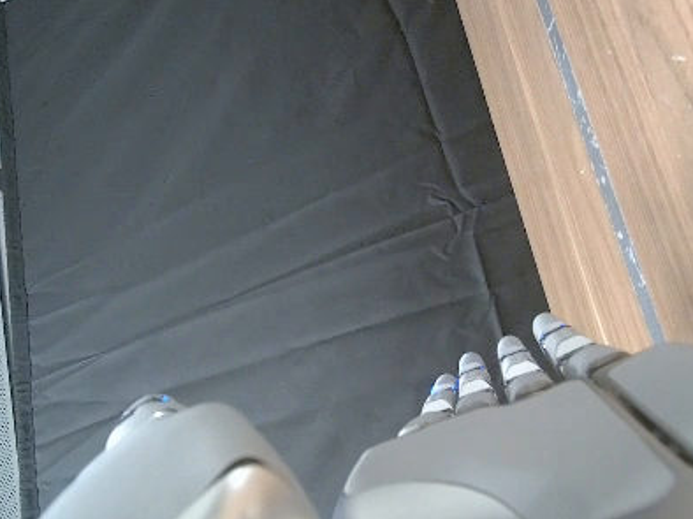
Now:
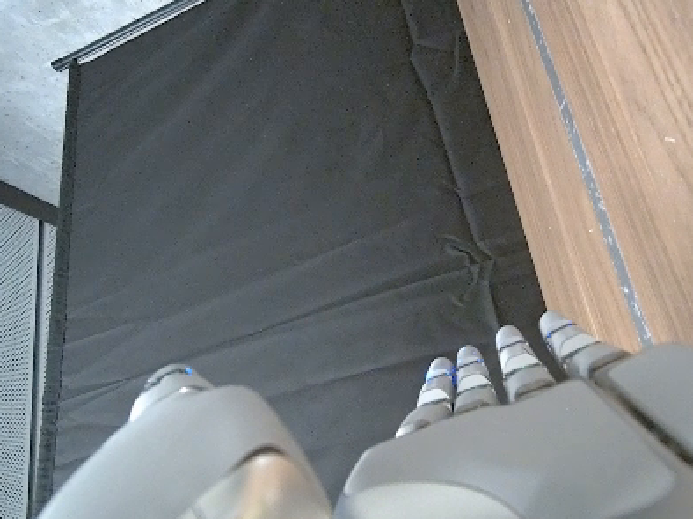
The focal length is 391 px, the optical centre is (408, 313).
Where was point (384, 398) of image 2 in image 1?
[370, 357]
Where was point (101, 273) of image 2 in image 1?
[58, 243]
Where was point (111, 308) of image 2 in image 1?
[74, 280]
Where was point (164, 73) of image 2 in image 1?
[101, 9]
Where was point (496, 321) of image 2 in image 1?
[482, 271]
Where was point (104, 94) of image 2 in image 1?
[36, 37]
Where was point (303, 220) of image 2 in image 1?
[273, 174]
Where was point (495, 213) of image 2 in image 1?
[478, 157]
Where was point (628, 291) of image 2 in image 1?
[623, 236]
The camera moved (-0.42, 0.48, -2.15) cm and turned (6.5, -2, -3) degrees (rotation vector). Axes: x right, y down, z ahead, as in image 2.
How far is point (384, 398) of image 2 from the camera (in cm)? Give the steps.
Match in image 1: (370, 357)
Lens distortion: small
Without the rotation = (370, 357) rotated by (-6.5, 2, 3) degrees = (380, 401)
Disparity in x = 380 − 384 = -4 px, too small to triangulate
Estimated depth ≈ 54.3 cm
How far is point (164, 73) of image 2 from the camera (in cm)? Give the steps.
Match in image 1: (101, 9)
Lens distortion: small, but non-square pixels can throw off triangulation
Estimated depth ≈ 79.8 cm
